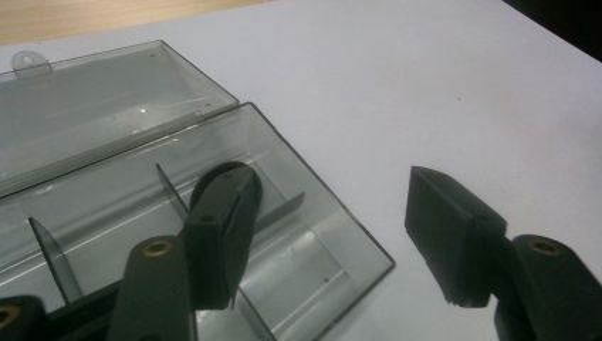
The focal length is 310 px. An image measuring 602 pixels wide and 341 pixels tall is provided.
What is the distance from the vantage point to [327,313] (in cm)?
16.8

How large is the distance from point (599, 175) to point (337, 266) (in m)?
0.292

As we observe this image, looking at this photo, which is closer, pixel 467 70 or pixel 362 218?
pixel 362 218

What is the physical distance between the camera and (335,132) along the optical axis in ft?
0.809

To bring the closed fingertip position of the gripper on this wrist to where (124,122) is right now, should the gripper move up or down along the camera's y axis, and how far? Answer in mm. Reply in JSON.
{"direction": "up", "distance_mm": 38}

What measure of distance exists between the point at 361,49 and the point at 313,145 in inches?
5.97

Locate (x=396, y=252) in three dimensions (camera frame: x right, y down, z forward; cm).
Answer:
(6.3, 5.3, 19.9)

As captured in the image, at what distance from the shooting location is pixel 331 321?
0.545 ft

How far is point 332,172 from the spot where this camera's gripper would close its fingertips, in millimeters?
112

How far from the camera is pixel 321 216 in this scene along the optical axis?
176 millimetres

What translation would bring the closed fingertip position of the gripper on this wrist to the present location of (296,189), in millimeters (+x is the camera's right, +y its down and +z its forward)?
(-13, 5, 73)

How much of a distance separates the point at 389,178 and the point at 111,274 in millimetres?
187

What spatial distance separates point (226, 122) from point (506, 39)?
43.3 centimetres

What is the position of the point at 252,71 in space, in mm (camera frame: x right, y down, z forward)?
(-41, -85, 265)

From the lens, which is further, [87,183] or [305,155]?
[305,155]

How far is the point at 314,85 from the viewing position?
27.3 centimetres

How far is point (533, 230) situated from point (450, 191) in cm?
21.3

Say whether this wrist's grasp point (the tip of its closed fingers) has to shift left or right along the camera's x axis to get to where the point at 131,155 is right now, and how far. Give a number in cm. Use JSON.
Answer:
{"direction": "left", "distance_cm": 9.6}

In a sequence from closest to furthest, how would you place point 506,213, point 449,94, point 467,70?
point 506,213
point 449,94
point 467,70

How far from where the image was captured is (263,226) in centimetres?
18.2

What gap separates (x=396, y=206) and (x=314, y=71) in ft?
0.475

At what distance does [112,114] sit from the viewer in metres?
0.208

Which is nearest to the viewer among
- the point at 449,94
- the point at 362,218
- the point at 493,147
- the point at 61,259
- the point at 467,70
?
the point at 61,259

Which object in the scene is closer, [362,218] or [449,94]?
[362,218]

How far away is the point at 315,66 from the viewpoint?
0.948ft

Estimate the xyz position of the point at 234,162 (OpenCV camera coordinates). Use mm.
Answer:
(-42, -5, 202)

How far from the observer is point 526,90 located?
35.4 centimetres
